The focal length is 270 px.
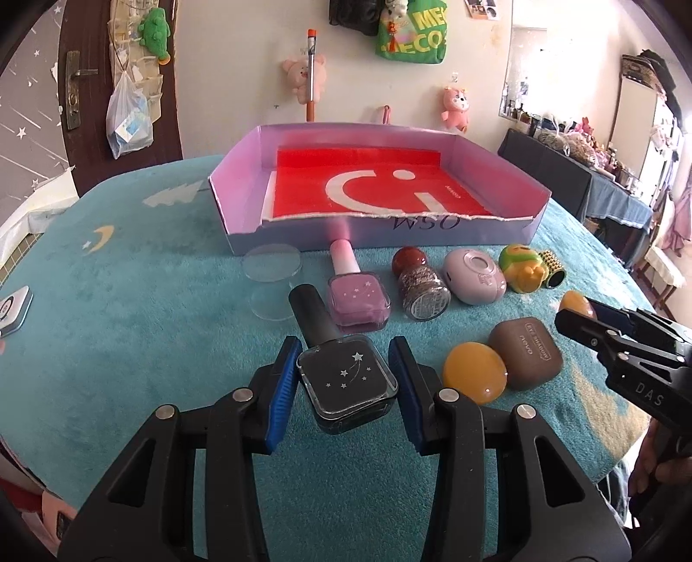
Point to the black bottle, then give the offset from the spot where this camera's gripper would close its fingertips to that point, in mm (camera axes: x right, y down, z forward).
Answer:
[347, 381], offset (1, 5, -36)

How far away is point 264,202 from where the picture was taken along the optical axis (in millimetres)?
275

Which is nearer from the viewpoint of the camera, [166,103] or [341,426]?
[341,426]

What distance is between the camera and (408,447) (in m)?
0.106

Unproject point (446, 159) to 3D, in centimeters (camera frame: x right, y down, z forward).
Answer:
(16.9, -19.1, 38.6)

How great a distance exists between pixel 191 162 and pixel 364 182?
32.6 centimetres

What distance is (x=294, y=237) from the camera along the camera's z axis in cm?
19.3

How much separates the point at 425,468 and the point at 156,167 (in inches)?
23.39

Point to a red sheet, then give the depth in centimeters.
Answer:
(376, 186), 31.9 centimeters

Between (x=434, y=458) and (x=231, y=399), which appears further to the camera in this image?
(x=434, y=458)

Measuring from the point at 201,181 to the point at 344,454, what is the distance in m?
0.374

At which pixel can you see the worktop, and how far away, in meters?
(142, 311), 0.154 meters

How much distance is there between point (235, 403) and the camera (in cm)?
6.9

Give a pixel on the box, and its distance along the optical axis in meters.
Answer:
[376, 236], 0.205 meters

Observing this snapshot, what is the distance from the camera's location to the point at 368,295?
15.5cm

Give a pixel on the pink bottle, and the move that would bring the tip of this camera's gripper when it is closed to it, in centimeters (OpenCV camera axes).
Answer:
[357,298], offset (0.8, -2.2, 2.3)

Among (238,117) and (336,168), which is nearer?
(336,168)

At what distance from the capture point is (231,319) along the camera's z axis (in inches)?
6.21

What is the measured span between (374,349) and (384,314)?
49mm

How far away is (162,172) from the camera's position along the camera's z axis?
371mm

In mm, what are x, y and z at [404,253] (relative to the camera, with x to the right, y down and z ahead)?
(42, -16, 183)

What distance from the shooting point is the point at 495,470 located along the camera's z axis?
92 mm
